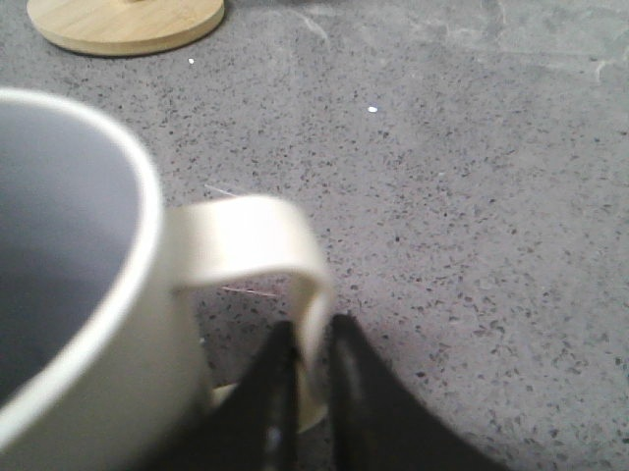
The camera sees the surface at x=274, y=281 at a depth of 18.0 centimetres.
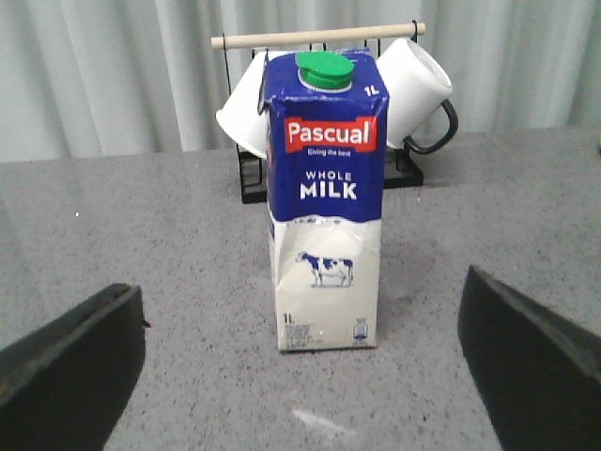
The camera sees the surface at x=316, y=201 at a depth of 28.8 centimetres.
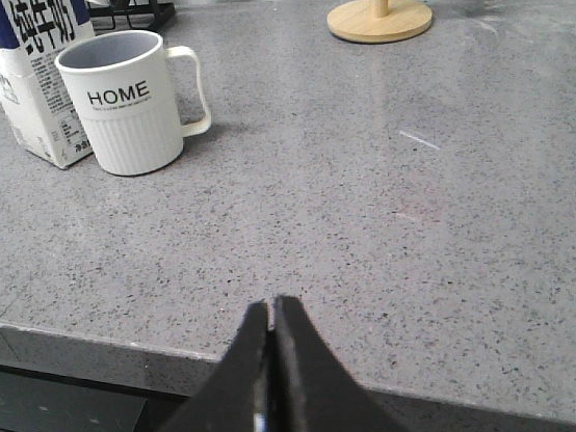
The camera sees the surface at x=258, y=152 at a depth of 43.6 centimetres.
